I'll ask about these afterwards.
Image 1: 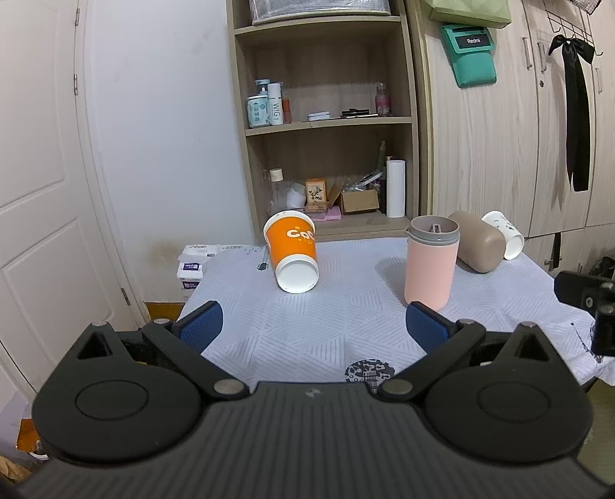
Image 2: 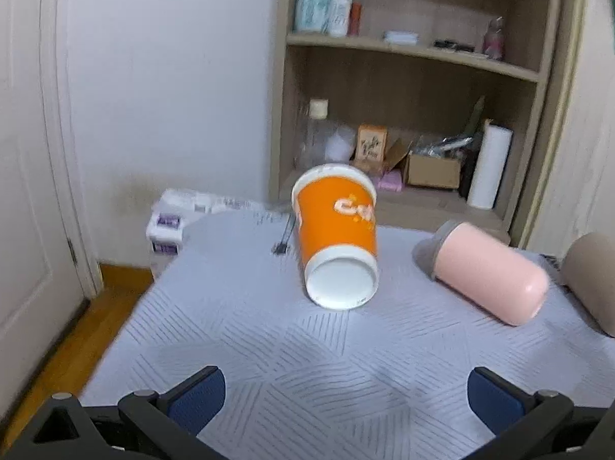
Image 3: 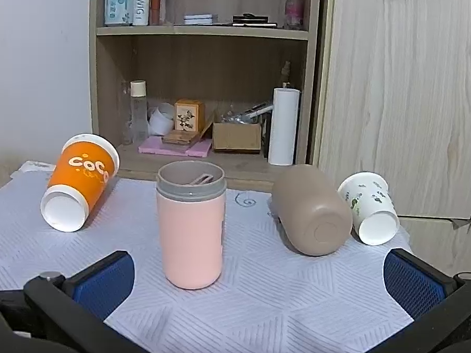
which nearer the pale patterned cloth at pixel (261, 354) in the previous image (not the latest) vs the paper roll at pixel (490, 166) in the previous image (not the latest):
The pale patterned cloth
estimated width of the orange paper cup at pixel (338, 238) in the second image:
71 mm
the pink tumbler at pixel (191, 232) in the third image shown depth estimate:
326 mm
